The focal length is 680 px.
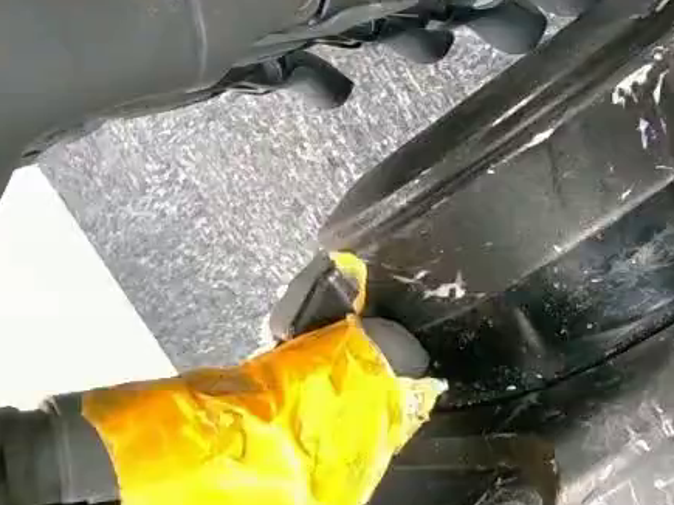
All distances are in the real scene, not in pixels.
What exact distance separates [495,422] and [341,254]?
0.034 m

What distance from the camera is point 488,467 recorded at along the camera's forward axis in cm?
9.1

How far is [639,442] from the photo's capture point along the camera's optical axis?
0.252 ft

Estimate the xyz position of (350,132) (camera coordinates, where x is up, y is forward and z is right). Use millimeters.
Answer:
(131, 736, 18)

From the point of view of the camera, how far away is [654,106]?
0.079m

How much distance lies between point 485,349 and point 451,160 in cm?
2.8

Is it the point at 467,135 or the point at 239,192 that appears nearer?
the point at 467,135

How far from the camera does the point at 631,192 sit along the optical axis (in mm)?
80

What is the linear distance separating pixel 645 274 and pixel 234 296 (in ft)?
2.932

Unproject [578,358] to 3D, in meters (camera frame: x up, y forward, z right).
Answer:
(-0.015, 0.091, 0.034)

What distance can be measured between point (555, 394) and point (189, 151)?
0.860m

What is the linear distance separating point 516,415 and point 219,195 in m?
0.836

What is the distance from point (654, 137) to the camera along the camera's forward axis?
3.11 inches

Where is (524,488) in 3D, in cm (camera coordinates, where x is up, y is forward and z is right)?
(-3.0, 8.3, 2.4)

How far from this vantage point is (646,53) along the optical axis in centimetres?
7.9

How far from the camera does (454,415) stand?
0.349 feet

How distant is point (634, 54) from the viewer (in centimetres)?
8.0

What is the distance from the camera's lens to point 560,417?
0.276ft

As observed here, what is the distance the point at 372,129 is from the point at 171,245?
416 millimetres
